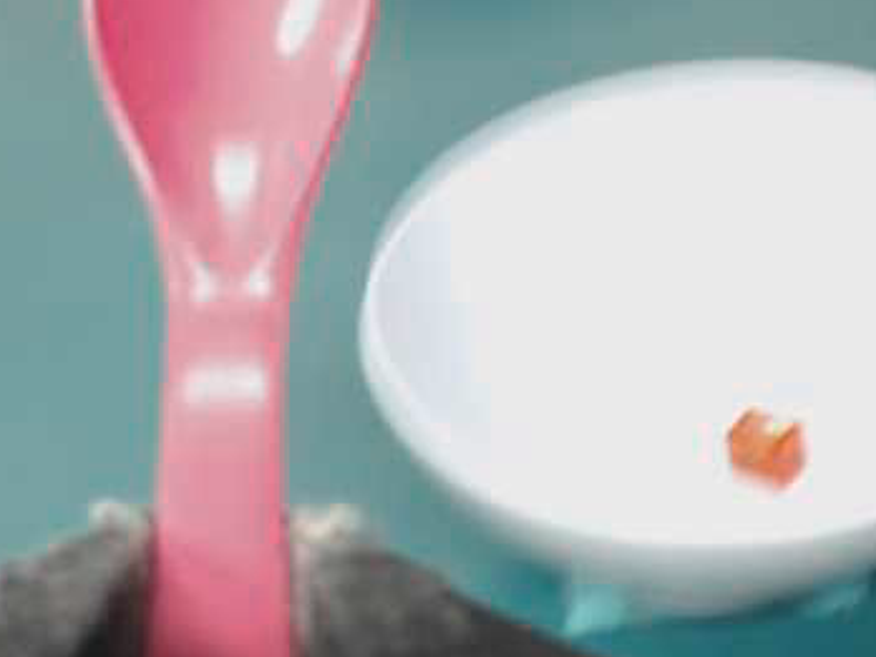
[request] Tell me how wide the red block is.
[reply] Approximately 1.8 centimetres.
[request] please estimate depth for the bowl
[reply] Approximately 42.7 centimetres.
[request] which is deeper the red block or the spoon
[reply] The red block.
